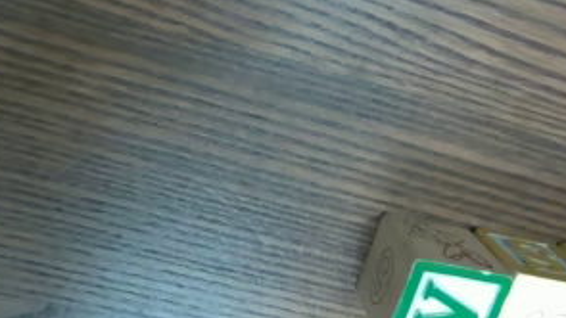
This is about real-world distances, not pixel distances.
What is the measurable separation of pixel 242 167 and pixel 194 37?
1.56 inches

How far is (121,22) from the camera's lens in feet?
0.53

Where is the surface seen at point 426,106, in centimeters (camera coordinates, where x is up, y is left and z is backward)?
(1.5, -4.1, -18.2)

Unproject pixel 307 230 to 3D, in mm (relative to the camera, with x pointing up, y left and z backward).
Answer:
(-22, -7, -191)

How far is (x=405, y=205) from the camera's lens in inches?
7.58

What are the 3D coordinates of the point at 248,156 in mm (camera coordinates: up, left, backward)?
(1, 10, -180)

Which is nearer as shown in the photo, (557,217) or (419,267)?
(419,267)

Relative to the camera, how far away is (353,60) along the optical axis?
17.5cm

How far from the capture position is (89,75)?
16.6cm

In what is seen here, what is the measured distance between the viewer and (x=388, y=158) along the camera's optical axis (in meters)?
0.19

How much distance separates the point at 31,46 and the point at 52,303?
3.10 inches

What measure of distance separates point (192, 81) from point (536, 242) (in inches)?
4.73

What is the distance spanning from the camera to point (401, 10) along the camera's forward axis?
17.2 cm

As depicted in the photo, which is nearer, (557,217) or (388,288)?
(388,288)

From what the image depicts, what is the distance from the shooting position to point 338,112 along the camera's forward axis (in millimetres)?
179

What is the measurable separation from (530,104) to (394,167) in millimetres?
44

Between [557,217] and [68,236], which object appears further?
[557,217]

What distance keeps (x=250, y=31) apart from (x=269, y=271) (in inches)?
2.90

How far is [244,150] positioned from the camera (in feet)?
0.59

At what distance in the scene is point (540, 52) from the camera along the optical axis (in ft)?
0.60
